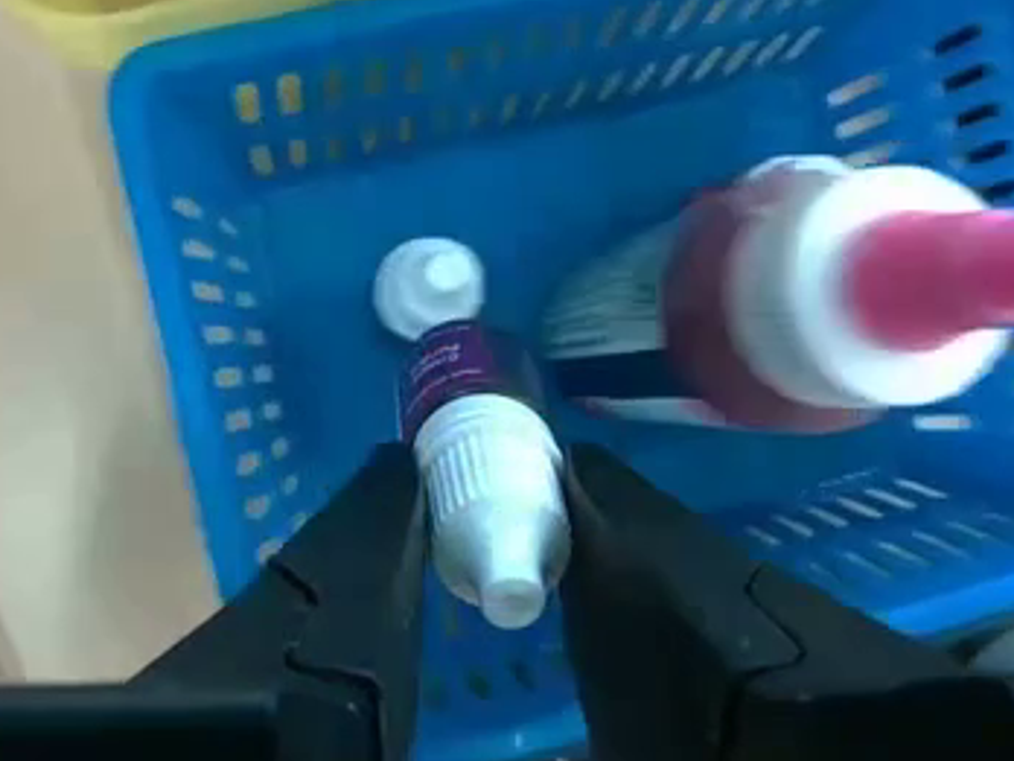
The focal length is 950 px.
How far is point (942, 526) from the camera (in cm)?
16.8
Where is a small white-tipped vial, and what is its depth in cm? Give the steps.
Position in the image: (432, 284)
Opposite edges: (373, 304), (480, 264)
Apparent size = √((480 - 373)² + (304 - 264)²) = 114 px
True size ≈ 1.9 cm
Depth = focal length × true size / apparent size = 950 × 1.9 / 114 = 15.8 cm
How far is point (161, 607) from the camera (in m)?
0.188
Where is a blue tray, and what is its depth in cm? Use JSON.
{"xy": [502, 109], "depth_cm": 18.3}
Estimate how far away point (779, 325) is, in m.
0.106
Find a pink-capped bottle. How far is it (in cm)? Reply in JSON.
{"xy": [820, 304], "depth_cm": 10.2}
